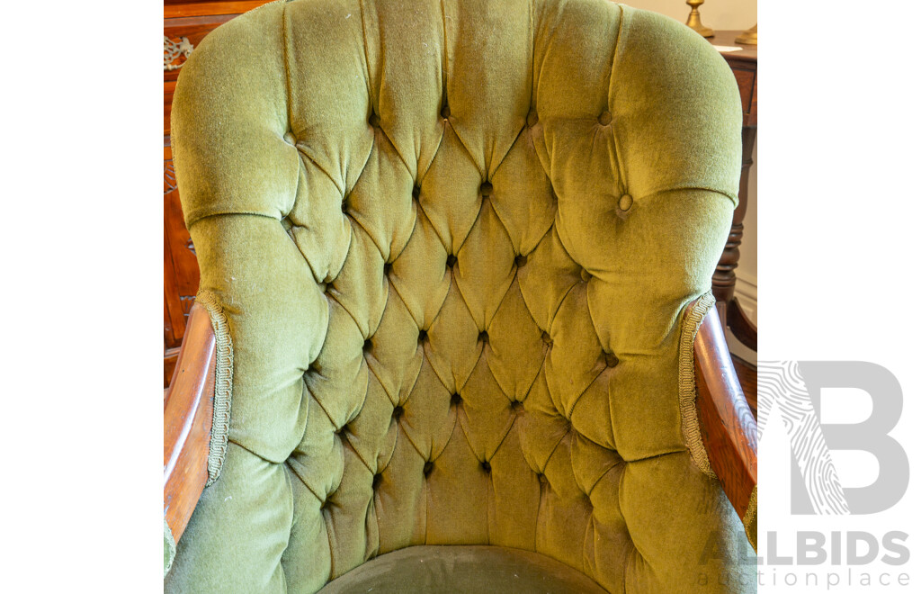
What is the distance between the camera and the braided trim cord seen at [219, 383] (centimeters)? Tell me briefly.
Looks like 80.2 centimetres.
In this image, which is closer: the spot at pixel [419, 223] or the wooden chair arm seen at [189, 423]? Tell me briefly.
It's the wooden chair arm seen at [189, 423].
Compute the depth of the turned wood column seen at [734, 238] in camera coordinates. (in centimeters) Tell me briefly.
Close to 151.4 centimetres.
Give me the depth of the green seat cushion seen at [463, 571]. (in centimeters) Tell me briefly.
90.0 centimetres, roughly.
